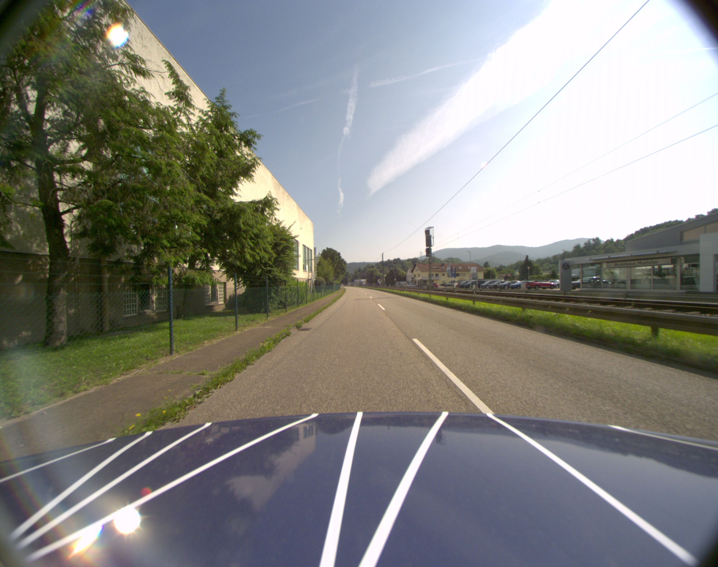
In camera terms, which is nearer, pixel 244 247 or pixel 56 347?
pixel 56 347

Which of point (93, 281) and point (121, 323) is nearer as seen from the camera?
point (93, 281)

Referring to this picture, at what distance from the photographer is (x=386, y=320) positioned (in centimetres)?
1087

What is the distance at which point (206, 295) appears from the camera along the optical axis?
14417 mm

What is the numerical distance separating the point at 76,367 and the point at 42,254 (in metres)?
4.70

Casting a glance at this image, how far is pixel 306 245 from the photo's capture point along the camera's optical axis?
38942 mm

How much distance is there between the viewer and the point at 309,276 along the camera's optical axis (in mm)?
40863

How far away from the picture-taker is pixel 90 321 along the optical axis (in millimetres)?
8143

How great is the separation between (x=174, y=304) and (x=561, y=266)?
126ft

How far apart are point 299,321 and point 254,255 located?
3.34 meters

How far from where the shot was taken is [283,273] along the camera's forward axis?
1295cm

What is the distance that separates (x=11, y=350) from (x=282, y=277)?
26.7 feet

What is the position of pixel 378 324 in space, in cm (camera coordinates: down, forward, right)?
(152, 1014, 71)

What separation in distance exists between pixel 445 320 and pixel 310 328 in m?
5.43

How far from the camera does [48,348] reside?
5.81 metres

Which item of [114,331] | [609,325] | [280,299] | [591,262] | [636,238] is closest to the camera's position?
[609,325]

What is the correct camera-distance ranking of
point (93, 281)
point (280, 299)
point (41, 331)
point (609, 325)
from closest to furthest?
1. point (609, 325)
2. point (41, 331)
3. point (93, 281)
4. point (280, 299)

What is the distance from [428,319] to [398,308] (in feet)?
16.3

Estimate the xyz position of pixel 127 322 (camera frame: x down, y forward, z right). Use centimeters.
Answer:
(135, 940, -868)

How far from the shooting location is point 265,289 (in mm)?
10627

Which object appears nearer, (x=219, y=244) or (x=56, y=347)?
(x=56, y=347)

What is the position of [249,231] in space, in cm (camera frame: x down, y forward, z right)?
(-190, 874, -385)

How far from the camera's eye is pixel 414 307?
1597 centimetres
